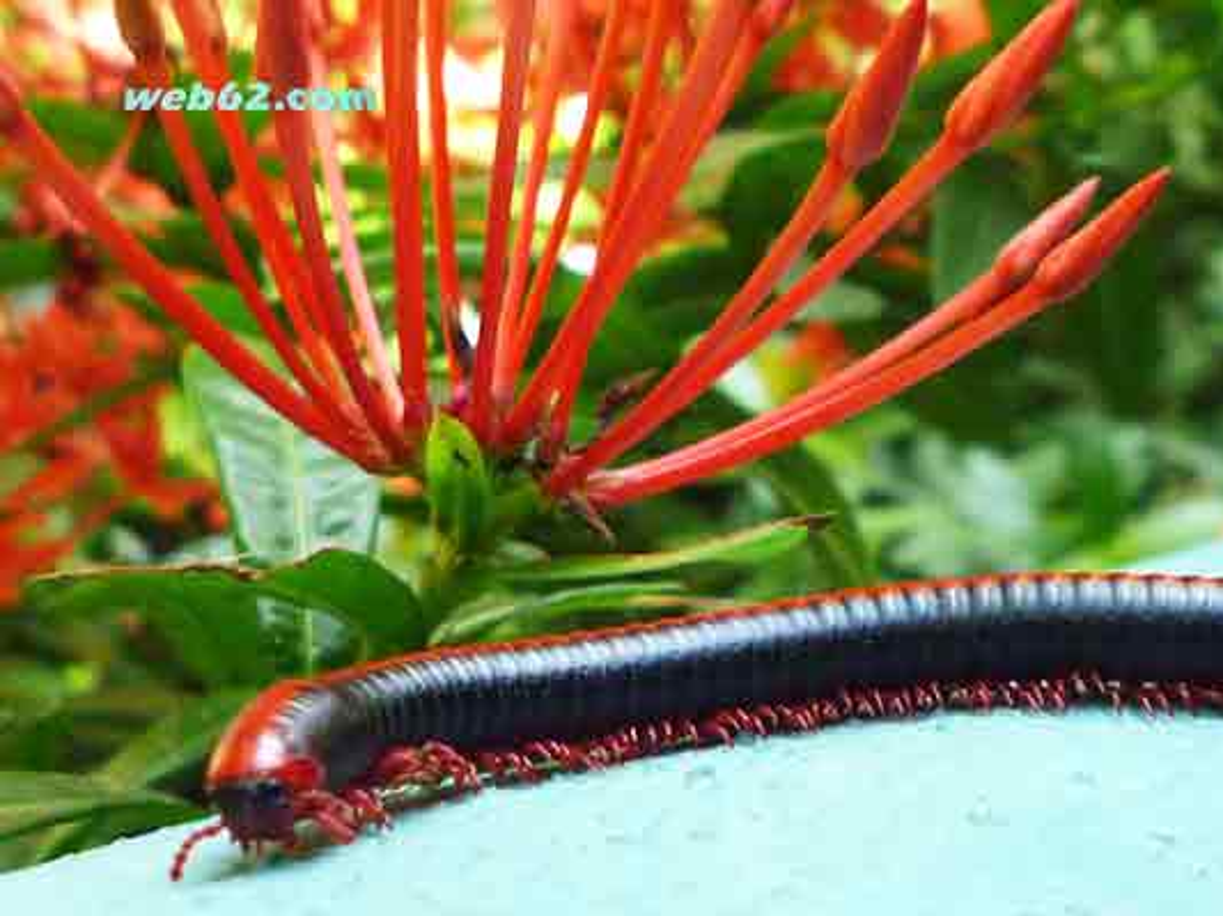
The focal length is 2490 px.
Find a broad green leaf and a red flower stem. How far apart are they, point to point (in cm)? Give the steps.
Broad green leaf: pixel (244, 595), depth ≈ 19.3 cm
Red flower stem: pixel (902, 373), depth ≈ 17.4 cm
Offset in the image plane ≈ 5.3 cm
Depth offset = 19.3 - 17.4 = 1.9 cm
Distance = √(offset in the image plane² + depth offset²) = √(5.3² + 1.9²) = 5.6 cm
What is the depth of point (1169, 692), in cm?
20.8
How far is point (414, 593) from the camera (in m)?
0.194
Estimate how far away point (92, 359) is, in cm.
23.4
